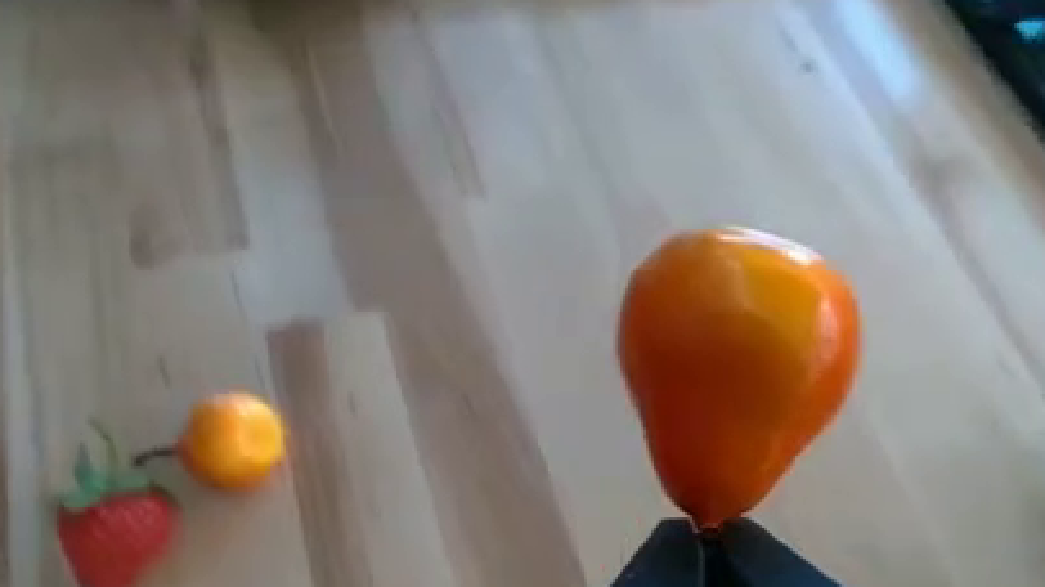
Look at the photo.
From the image, the width of the small orange fruit near (232, 438) is estimated at 3.4 centimeters.
The depth at the strawberry is 25.0 centimeters.
Comparing the orange pear-shaped fruit near (737, 366) and the small orange fruit near (232, 438), the more distant object is the small orange fruit.
